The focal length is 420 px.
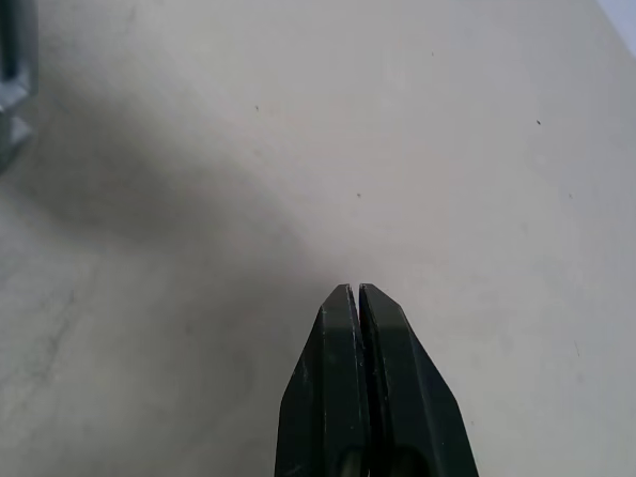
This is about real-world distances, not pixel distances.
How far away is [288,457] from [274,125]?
4.06 inches

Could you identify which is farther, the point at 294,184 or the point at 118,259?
the point at 294,184

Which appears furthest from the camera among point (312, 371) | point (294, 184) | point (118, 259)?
point (294, 184)

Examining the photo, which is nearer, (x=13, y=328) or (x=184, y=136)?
(x=13, y=328)

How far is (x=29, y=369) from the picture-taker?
82 mm

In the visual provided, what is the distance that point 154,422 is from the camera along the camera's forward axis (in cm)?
8.8

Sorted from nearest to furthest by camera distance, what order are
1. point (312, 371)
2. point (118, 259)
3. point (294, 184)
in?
point (312, 371) < point (118, 259) < point (294, 184)

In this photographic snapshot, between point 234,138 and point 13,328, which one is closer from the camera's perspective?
point 13,328

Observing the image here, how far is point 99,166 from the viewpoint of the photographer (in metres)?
0.100

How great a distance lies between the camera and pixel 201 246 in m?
0.107

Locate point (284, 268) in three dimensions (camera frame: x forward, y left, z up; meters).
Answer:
(0.118, 0.009, -0.009)

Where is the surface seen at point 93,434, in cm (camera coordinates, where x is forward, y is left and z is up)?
(8.4, 4.6, -4.0)

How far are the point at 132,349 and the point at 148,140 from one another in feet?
0.177

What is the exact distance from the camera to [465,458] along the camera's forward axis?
0.201 ft

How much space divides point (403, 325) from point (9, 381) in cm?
7.8

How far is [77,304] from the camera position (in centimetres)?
9.0

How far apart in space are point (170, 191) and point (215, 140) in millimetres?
23

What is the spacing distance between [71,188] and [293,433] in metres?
0.074

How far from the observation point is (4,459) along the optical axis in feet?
0.249

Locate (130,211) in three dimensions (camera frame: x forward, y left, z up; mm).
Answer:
(101, 46, 7)

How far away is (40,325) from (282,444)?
5.8 centimetres

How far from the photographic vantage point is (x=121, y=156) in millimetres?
104

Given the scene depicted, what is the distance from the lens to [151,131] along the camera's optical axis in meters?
0.111
